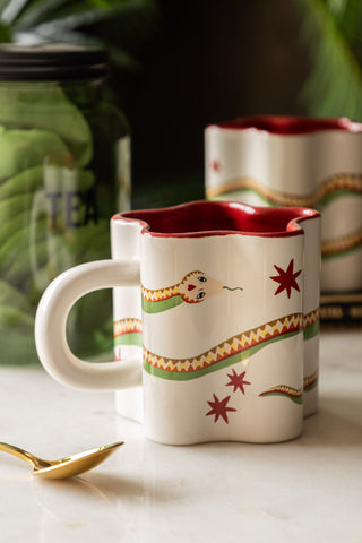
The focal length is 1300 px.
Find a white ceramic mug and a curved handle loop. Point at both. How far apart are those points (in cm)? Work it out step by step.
White ceramic mug: at (200, 321), depth ≈ 55.1 cm
Curved handle loop: at (58, 325), depth ≈ 55.2 cm
Offset in the image plane ≈ 6.0 cm
Depth offset = 55.2 − 55.1 = 0.1 cm
Straight-line distance = √(offset in the image plane² + depth offset²) = √(6.0² + 0.1²) = 6.0 cm
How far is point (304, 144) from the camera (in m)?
0.709
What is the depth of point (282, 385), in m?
0.558
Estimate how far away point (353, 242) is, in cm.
73.6
